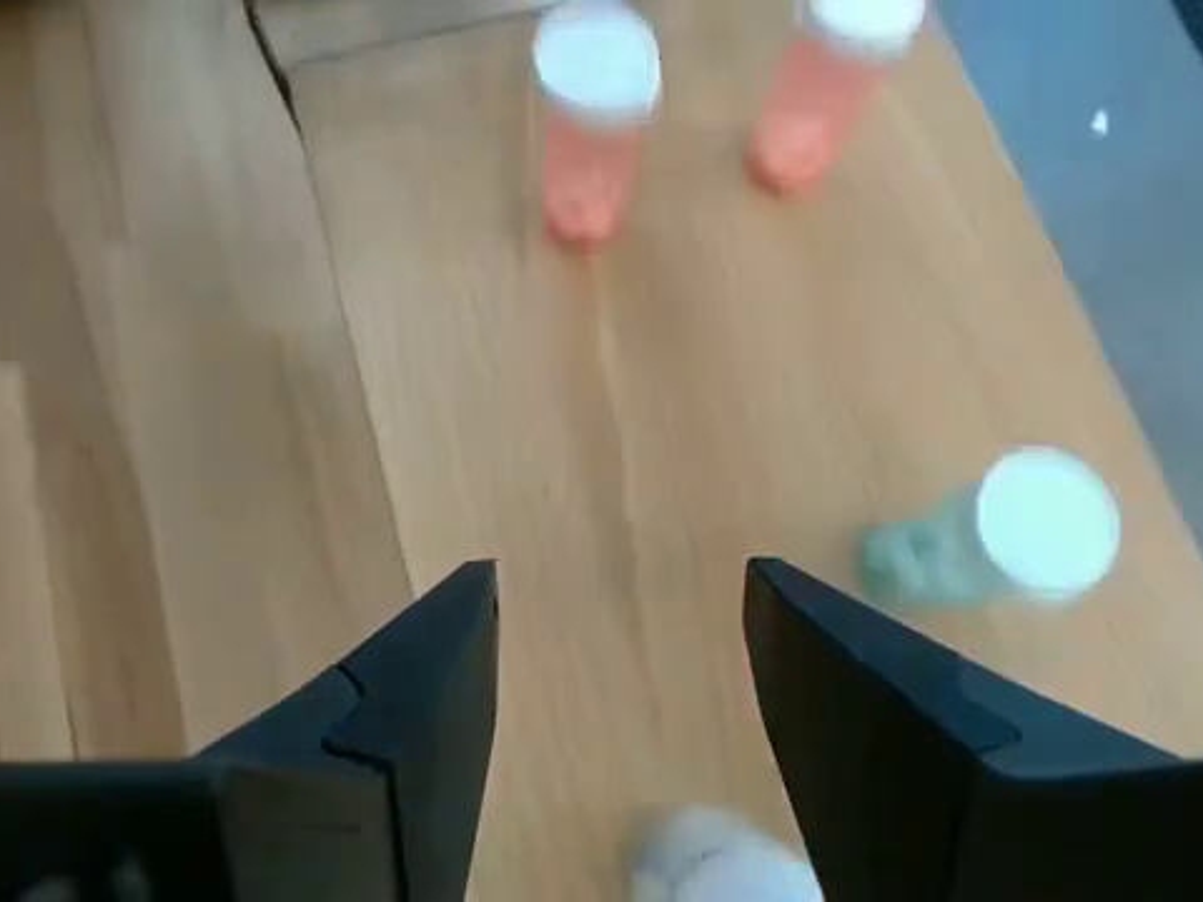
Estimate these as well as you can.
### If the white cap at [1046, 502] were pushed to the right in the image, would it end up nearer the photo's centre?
no

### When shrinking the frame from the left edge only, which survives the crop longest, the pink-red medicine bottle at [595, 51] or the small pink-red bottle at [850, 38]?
the small pink-red bottle

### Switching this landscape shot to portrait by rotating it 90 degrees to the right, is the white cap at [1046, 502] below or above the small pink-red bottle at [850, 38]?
below

